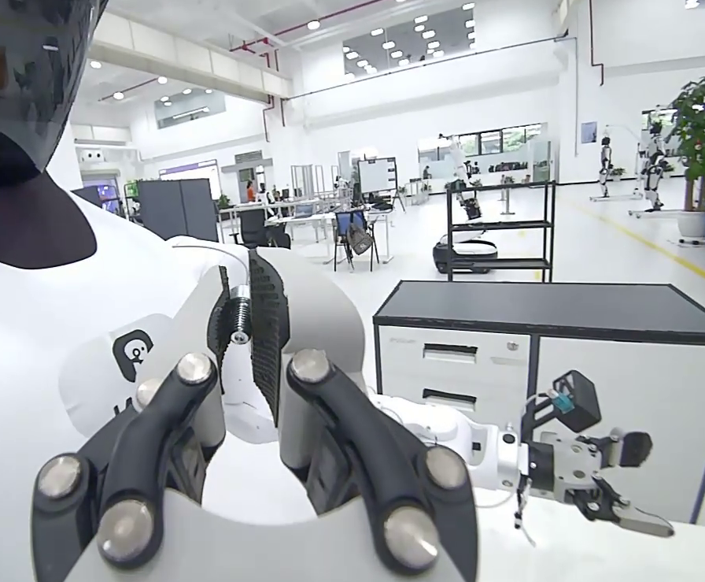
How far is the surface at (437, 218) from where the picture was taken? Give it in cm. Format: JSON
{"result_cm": 600.9}
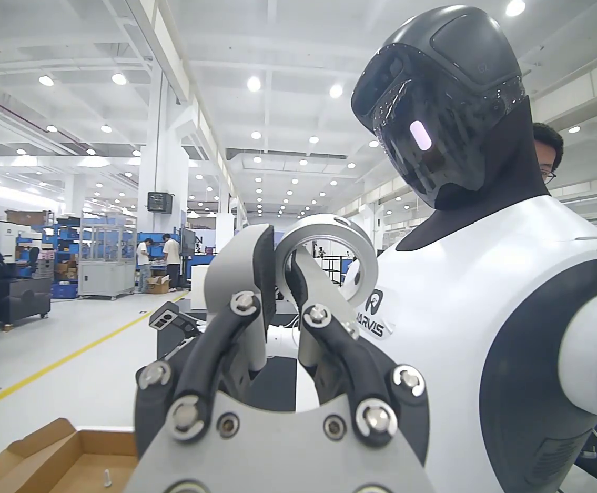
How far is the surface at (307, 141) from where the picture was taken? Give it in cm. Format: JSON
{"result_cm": 695.3}
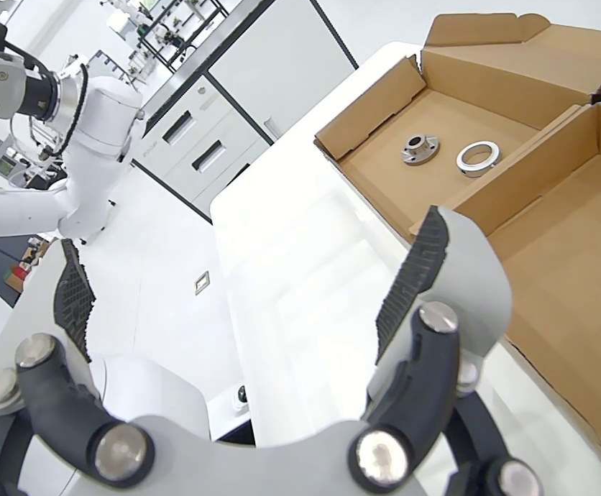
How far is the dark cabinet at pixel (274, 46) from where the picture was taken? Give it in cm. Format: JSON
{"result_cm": 95.8}
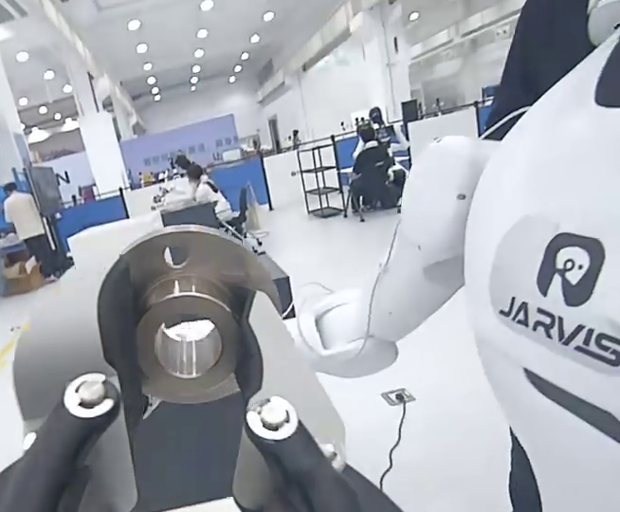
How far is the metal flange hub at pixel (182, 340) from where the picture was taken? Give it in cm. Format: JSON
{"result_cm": 12.8}
